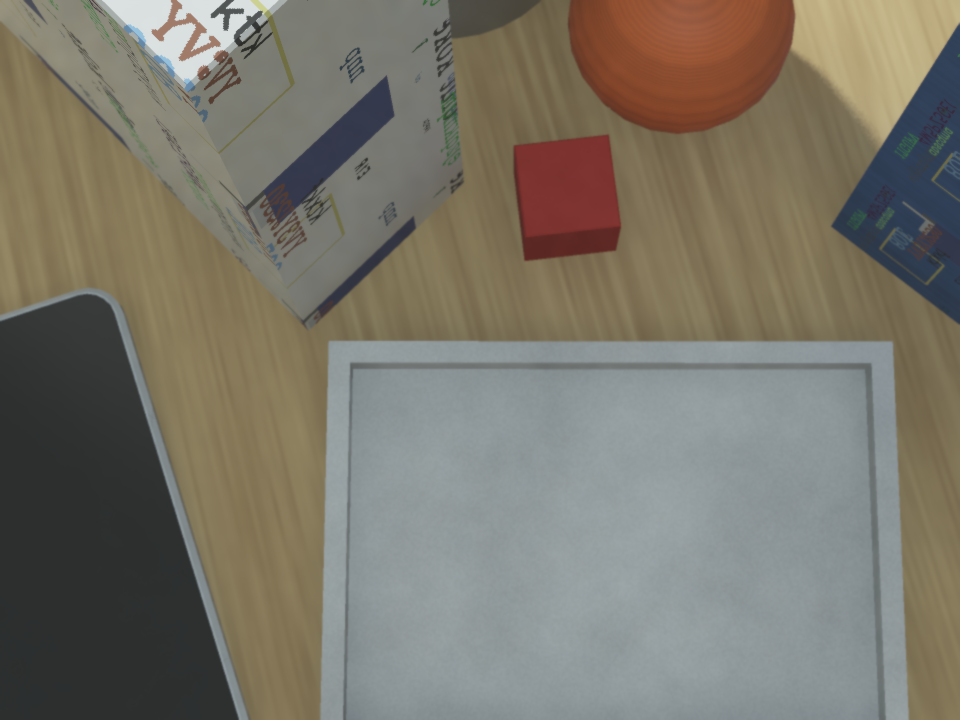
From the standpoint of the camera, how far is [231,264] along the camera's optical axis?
50.0cm

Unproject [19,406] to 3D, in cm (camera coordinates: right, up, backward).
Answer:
(-12.4, -1.3, -48.4)

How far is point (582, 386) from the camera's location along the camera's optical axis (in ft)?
1.602

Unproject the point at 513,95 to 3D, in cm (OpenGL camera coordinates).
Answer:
(0.9, 7.5, -50.9)

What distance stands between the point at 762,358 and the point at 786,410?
0.017m

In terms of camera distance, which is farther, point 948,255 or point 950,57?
point 948,255

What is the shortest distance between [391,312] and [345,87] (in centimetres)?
13.4

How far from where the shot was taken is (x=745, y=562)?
18.81 inches

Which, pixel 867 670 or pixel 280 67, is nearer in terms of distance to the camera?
pixel 280 67

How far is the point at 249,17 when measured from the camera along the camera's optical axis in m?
0.312

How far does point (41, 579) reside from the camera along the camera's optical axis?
1.558 feet

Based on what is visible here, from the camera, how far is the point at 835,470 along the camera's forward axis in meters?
0.482

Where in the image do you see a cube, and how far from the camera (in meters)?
[566, 197], 0.476 meters

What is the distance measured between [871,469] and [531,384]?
93 mm

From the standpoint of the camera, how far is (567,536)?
1.575 ft

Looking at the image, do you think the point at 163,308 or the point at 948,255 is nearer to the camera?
the point at 948,255

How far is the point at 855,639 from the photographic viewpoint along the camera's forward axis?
0.473 meters

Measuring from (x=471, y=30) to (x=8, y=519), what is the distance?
18.5 centimetres
